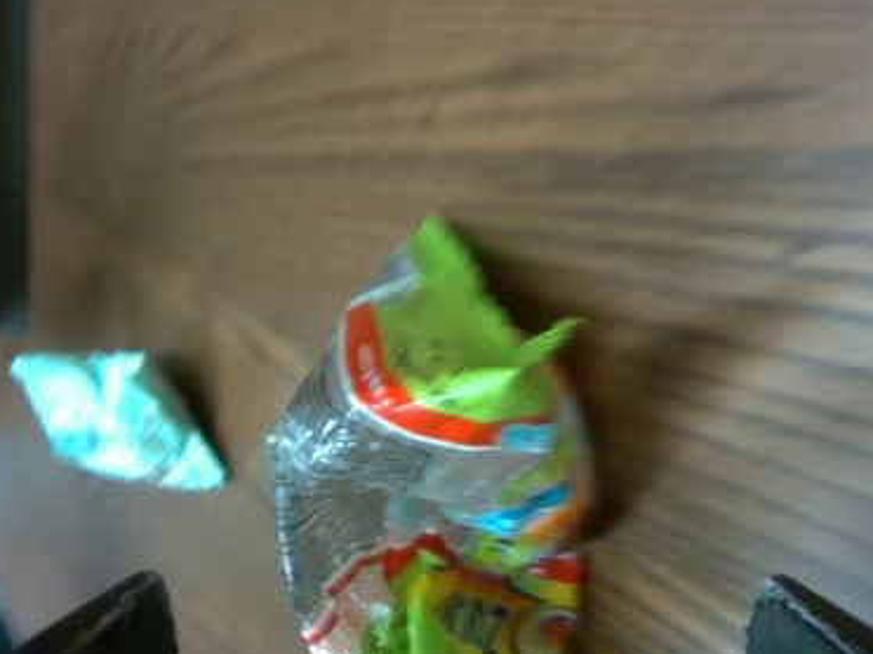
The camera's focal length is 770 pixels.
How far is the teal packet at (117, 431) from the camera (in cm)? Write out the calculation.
Real size ≈ 6.1 cm
Opposite edges: (117, 354), (117, 478)
Size in pixels = 478 - 354 = 124 px
Depth = focal length × real size / size in pixels = 770 × 6.1 / 124 = 37.9 cm
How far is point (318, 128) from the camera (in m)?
0.294
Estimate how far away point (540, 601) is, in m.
0.203
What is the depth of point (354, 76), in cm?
27.6
